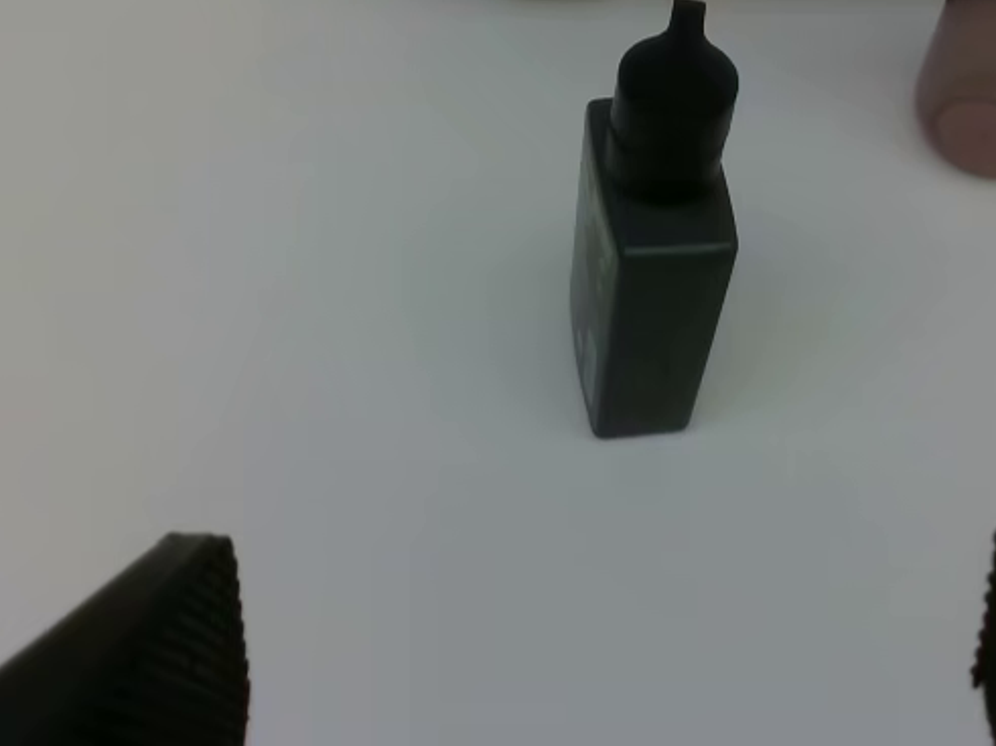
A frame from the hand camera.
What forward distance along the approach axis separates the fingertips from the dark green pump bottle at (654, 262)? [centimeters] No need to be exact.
20
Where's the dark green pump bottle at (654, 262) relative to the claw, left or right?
right
